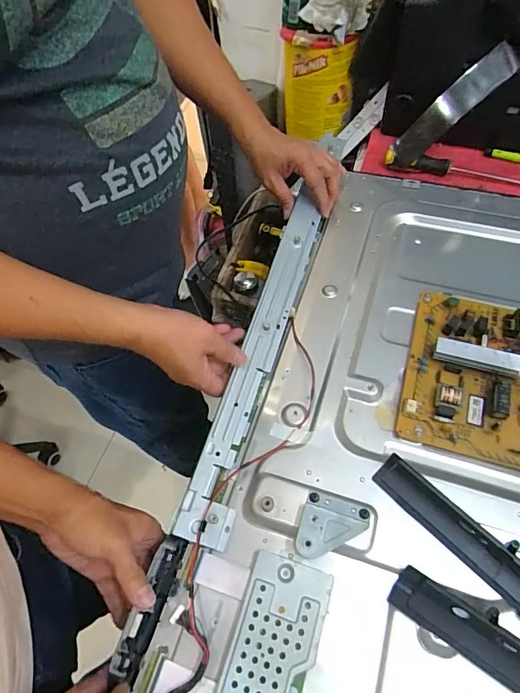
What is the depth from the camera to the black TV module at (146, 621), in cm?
37.7
